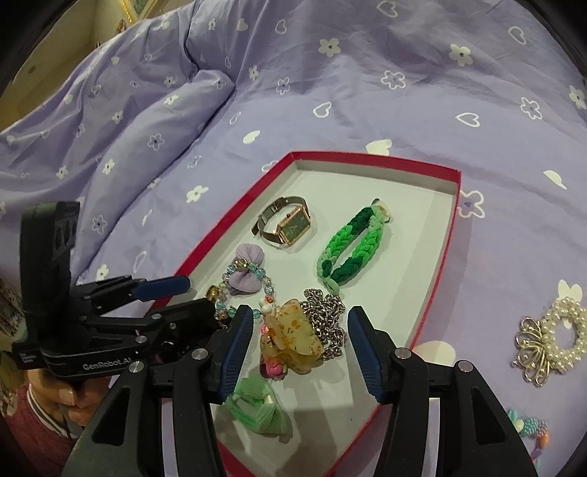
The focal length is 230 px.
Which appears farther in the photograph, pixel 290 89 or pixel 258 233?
pixel 290 89

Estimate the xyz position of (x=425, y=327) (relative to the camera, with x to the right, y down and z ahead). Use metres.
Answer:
(0.083, 0.050, 0.125)

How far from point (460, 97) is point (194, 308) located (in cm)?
43.2

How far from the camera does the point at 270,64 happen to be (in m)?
0.388

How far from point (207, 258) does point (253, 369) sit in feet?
0.430

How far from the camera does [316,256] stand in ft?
0.641

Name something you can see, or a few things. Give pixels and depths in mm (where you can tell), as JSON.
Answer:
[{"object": "shiny chain", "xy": [326, 319]}, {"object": "braided green fabric band", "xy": [350, 253]}, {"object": "brushed metal watch", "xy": [288, 225], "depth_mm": 206}]

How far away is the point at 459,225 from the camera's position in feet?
0.525

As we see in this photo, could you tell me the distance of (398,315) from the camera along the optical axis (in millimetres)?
138

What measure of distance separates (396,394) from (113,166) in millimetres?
642

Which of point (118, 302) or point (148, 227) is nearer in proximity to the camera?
point (118, 302)

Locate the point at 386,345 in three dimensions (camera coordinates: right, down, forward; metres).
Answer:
(0.036, 0.039, 0.083)

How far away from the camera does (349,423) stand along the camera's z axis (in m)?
0.104

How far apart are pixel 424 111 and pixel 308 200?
222mm

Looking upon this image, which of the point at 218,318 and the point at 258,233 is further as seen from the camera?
the point at 258,233

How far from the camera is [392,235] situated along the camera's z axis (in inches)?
7.12

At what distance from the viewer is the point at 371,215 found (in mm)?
185

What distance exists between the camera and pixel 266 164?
12.32 inches
